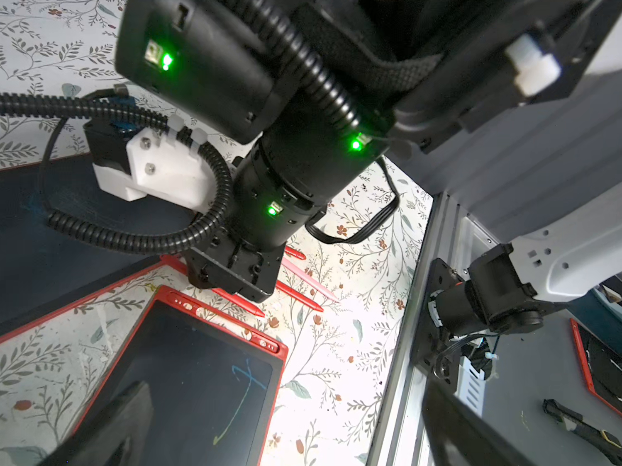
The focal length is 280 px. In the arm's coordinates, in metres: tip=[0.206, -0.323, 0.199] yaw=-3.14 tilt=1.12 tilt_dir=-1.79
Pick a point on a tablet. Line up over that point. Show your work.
Tablet: at (196, 398)
Spot straight below the gripper: (197, 423)
Offset right in the image ≈ -0.003 m
Offset up in the image ≈ 0.017 m
Image right, in the arm's axes = (cos(yaw), sin(yaw)) = (cos(-3.14), sin(-3.14)) = (-1.000, -0.002)
Image up, in the arm's axes = (-sin(yaw), cos(yaw)) = (0.002, -1.000)
Move = offset right * image right + offset up * image up = -0.003 * (-1.000, -0.002) + 0.017 * (0.002, -1.000) = (0.003, -0.017) m
New position = tip + move = (0.206, -0.323) + (0.003, -0.017) = (0.209, -0.340) m
Length of the move = sqrt(0.003^2 + (-0.017)^2) = 0.017 m
Lined up already (within 0.02 m)? 0.017 < 0.02, so yes
